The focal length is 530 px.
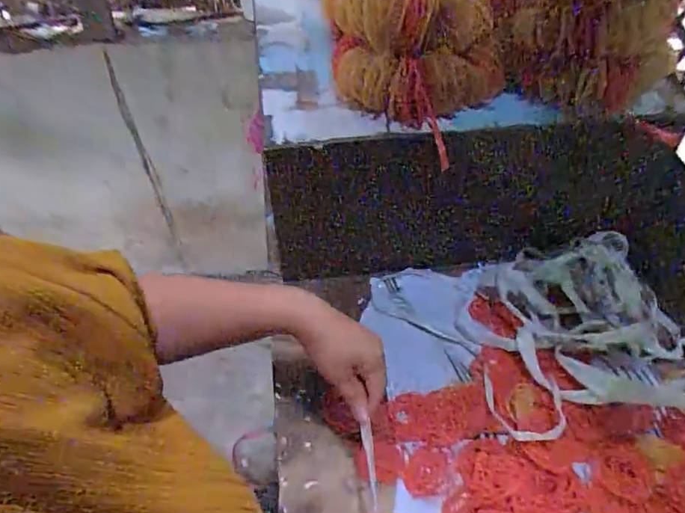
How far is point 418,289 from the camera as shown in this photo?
0.745 metres

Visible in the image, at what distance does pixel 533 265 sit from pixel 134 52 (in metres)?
1.015

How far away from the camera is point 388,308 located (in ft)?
2.395

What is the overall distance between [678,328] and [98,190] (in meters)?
1.361

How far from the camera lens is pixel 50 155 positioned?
4.573 ft

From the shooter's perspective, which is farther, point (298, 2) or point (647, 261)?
point (298, 2)

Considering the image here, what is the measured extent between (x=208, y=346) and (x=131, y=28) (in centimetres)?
99.1

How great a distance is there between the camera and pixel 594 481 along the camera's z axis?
55.9cm

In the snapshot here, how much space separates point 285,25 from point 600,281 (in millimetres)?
577

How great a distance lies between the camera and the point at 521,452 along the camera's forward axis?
22.74 inches

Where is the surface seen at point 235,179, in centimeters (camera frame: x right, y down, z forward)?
(-28.4, -20.5, 144.3)

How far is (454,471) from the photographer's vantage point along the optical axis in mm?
574

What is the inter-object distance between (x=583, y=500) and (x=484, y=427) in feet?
0.412

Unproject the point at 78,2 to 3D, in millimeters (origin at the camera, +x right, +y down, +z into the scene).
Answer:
(-551, -528, 1158)

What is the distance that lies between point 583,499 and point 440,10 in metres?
0.550

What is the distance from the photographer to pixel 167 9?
1203 mm

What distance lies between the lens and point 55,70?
1.263 meters

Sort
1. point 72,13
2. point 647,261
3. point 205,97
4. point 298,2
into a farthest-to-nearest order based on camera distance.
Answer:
point 205,97, point 72,13, point 298,2, point 647,261

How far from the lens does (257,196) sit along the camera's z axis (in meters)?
1.470

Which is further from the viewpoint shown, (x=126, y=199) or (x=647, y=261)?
(x=126, y=199)

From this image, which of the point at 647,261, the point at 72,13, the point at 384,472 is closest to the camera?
the point at 384,472

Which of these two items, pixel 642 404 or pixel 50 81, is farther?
pixel 50 81

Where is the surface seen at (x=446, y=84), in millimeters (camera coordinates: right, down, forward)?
(120, -197, 613)
